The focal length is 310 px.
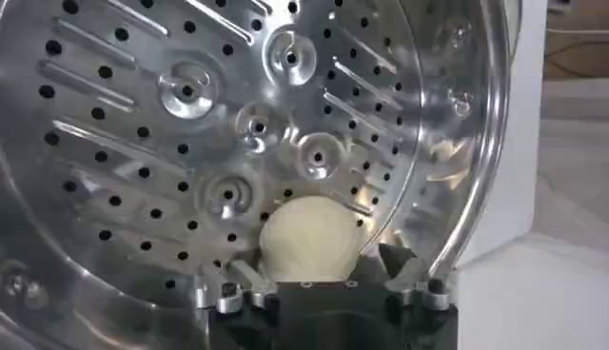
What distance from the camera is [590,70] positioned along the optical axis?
3.944 ft

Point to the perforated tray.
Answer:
[172,124]

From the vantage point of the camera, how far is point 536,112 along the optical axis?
1.820 ft

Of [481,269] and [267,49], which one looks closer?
[267,49]

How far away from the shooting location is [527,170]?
57.5cm

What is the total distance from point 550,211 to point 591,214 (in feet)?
0.211

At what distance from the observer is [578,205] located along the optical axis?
63.6 cm

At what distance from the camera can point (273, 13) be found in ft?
0.648

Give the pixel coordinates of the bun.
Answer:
(311, 240)

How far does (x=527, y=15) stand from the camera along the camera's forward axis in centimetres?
49.6

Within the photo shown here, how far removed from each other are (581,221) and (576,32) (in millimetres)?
984

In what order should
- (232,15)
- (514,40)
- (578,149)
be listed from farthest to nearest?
(578,149) > (514,40) > (232,15)

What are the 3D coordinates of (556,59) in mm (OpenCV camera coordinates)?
(1008, -485, 1238)

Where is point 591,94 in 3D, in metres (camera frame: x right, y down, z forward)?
(0.743, -0.221, 0.801)

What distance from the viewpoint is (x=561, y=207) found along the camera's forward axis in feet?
2.126

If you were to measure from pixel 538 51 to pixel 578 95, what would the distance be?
452mm

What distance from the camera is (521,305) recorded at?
0.455m

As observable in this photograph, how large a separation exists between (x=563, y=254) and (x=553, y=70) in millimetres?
1081

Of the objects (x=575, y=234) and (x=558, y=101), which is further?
(x=558, y=101)
